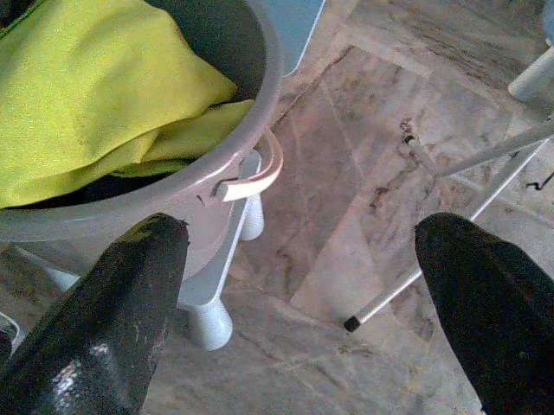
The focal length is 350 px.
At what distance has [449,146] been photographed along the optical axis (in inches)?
42.10

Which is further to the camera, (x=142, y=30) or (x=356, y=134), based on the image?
(x=356, y=134)

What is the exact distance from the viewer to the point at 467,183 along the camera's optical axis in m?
0.83

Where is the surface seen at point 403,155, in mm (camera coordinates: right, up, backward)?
(365, 144, -1028)

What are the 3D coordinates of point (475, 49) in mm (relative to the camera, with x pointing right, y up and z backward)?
(750, 594, -1330)

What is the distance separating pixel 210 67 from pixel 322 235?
0.62 metres

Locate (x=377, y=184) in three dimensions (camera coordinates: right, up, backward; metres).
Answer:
(0.271, 0.054, -0.966)

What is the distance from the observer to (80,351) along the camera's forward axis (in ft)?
0.18

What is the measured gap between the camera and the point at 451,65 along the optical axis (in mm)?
1263

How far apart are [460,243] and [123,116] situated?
8.68 inches

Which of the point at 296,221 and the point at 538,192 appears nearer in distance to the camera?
the point at 296,221

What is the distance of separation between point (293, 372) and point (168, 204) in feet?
2.03

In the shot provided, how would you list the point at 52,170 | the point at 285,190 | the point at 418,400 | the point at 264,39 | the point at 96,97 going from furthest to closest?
the point at 285,190 > the point at 418,400 > the point at 264,39 > the point at 96,97 > the point at 52,170

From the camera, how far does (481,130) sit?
3.690ft

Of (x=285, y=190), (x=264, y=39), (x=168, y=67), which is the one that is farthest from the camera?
(x=285, y=190)

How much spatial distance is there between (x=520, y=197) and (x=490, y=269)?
1.17 m

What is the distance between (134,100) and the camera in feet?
0.78

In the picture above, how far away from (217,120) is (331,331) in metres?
0.63

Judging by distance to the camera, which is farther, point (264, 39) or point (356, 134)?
point (356, 134)

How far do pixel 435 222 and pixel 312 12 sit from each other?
37.7 centimetres

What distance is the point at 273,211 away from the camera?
888mm

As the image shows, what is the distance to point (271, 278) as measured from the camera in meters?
0.81

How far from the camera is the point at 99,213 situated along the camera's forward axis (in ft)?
0.65
